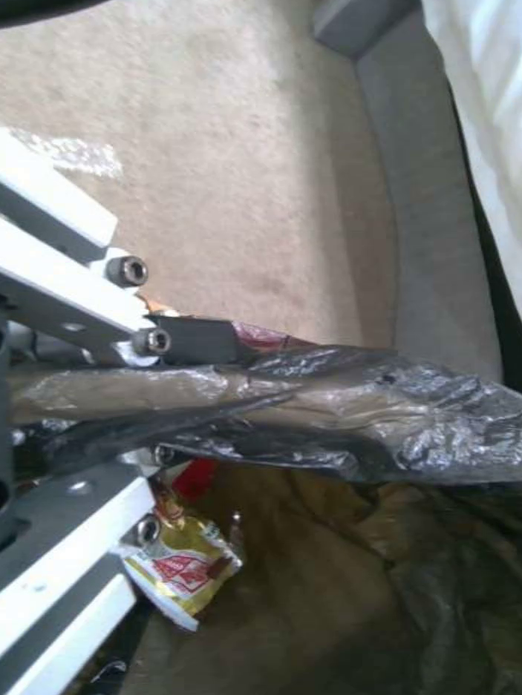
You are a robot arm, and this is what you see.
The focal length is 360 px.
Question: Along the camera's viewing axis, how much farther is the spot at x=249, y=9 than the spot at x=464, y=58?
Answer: around 105 mm

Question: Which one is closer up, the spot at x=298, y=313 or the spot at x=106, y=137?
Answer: the spot at x=106, y=137

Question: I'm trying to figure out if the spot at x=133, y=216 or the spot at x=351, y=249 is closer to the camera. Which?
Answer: the spot at x=133, y=216

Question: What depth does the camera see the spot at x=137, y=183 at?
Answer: around 513 mm

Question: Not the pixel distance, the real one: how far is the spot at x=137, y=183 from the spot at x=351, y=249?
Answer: around 311 mm

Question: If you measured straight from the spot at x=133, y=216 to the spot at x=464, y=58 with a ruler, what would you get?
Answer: around 430 mm

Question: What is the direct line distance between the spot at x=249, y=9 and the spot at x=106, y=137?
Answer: around 357 mm

